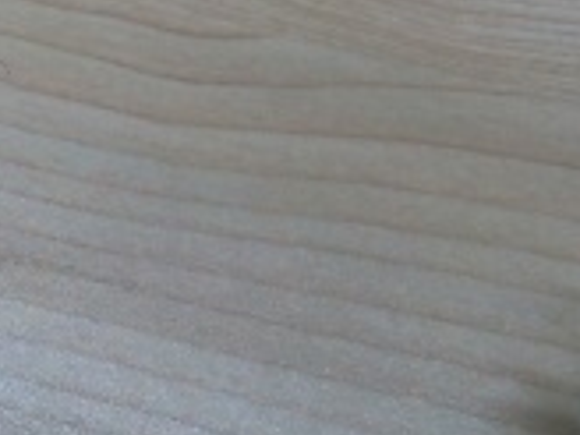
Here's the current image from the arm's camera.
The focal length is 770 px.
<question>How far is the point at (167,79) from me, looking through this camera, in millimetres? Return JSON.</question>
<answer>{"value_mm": 124}</answer>
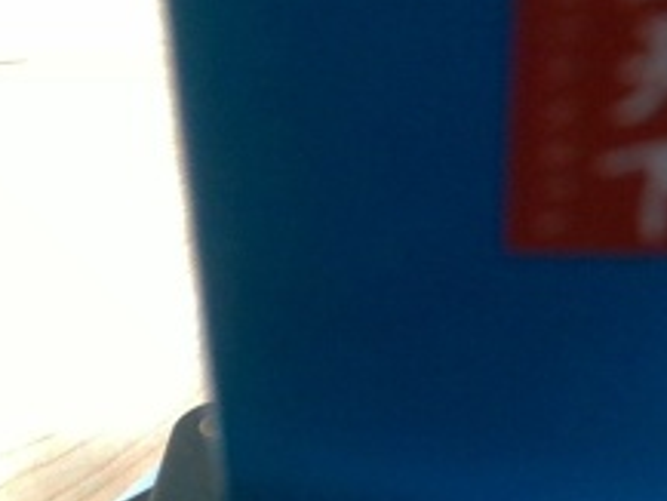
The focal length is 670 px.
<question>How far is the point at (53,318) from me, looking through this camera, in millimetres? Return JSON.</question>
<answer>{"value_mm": 211}</answer>
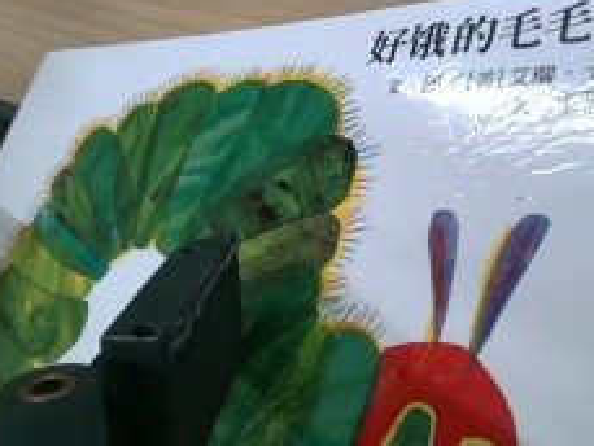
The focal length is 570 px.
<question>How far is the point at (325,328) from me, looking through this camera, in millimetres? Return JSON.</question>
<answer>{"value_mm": 87}</answer>
